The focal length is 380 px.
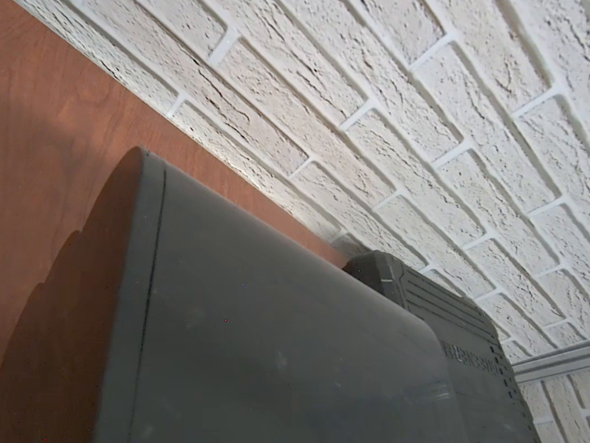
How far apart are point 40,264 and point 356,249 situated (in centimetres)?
50.1

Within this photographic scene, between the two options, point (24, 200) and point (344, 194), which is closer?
point (24, 200)

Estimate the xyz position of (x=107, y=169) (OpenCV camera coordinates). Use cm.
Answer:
(-18.0, -4.8, 34.3)

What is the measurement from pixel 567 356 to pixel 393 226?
1.743 ft

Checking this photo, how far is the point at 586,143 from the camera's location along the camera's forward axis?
551 mm

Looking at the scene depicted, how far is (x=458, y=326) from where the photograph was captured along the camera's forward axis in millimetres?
600

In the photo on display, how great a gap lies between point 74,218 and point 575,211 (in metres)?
0.65

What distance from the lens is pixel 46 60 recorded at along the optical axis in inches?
13.64

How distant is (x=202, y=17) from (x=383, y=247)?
0.42 meters

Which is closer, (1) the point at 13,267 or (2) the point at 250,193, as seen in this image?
(1) the point at 13,267

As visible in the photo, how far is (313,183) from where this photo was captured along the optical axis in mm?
564

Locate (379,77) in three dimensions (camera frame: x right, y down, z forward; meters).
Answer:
(0.087, -0.145, 0.474)

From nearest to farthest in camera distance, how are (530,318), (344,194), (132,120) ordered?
(132,120)
(344,194)
(530,318)

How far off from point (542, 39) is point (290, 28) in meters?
0.25

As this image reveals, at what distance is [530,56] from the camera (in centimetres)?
47.5

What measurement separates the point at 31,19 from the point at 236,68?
0.708ft

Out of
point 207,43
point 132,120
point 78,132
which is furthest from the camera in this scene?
point 207,43

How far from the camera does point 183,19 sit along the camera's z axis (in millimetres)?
411

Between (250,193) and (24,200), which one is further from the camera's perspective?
(250,193)

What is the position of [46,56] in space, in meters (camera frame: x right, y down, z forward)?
(-0.245, -0.153, 0.351)

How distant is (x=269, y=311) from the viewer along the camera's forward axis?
0.13m

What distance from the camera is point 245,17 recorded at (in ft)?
1.37

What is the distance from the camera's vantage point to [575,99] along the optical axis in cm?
51.0
